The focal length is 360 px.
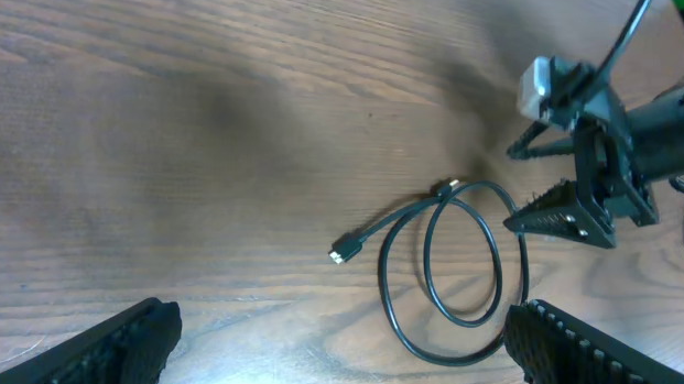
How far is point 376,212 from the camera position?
1.052 feet

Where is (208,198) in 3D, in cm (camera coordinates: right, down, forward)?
(-10.0, 0.5, 26.9)

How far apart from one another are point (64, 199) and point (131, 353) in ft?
0.69

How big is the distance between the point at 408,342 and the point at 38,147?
305 millimetres

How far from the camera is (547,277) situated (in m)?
0.38

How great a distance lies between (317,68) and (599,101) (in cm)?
22.7

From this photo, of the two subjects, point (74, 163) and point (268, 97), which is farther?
point (268, 97)

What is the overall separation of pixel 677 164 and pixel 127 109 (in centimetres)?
39.0

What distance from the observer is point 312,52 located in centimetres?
33.4

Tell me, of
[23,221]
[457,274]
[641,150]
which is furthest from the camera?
[457,274]

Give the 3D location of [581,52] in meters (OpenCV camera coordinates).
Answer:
(0.346, -0.202, 0.509)

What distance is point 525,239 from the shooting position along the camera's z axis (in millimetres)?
384

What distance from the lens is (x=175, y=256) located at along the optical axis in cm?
25.2

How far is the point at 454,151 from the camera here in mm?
373

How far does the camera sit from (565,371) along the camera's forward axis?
72 millimetres

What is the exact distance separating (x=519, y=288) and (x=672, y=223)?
32.6 centimetres

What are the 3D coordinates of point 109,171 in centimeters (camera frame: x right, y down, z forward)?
(-16.1, -1.5, 24.8)

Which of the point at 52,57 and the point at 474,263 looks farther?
the point at 474,263

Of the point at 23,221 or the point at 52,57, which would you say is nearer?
the point at 23,221

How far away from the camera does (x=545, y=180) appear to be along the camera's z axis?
1.372ft

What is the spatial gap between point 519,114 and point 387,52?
18.4 cm

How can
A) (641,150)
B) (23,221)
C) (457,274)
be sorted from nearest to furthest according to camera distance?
(23,221) → (641,150) → (457,274)

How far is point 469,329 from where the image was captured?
1.088 feet
